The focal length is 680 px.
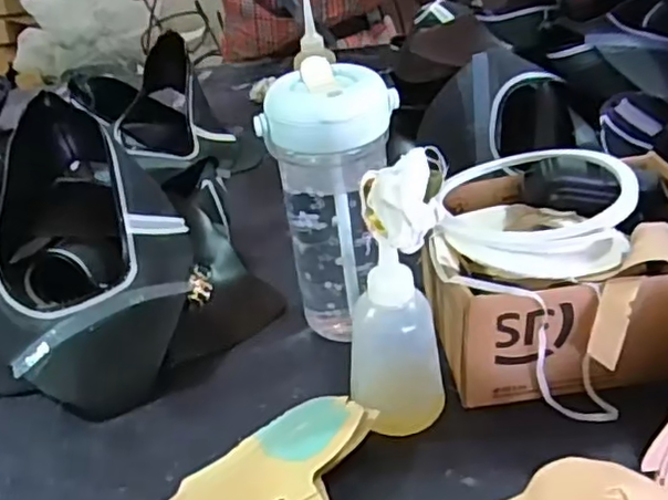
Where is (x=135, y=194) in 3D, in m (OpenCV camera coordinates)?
(-0.179, -0.050, 0.612)

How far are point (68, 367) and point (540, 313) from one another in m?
0.35

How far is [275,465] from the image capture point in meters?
0.43

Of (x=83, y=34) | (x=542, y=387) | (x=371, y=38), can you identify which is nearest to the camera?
(x=542, y=387)

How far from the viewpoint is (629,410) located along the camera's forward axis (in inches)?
18.79

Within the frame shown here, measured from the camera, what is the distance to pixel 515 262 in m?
0.46

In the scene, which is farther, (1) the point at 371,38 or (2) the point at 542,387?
(1) the point at 371,38

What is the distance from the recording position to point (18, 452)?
0.50 m

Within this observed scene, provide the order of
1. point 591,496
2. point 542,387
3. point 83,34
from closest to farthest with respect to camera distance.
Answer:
1. point 591,496
2. point 542,387
3. point 83,34

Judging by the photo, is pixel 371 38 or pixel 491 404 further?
pixel 371 38

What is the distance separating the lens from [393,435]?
0.47 meters

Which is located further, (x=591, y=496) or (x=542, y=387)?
(x=542, y=387)

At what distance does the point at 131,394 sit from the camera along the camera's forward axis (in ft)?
1.73

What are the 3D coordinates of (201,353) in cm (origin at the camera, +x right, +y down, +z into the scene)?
(-10.9, 8.6, 56.2)

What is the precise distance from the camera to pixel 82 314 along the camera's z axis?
1.787 feet

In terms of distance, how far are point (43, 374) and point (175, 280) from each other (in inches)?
5.11

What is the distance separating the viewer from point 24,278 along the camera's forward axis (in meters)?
0.58

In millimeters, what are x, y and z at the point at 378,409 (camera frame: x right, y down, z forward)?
(31, 109, 463)

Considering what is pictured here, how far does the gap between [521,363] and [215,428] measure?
8.94 inches

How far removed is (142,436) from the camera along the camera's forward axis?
505 mm

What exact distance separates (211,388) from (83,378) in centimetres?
9.7

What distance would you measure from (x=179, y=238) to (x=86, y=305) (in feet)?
0.38

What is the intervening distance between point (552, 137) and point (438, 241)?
0.28 metres
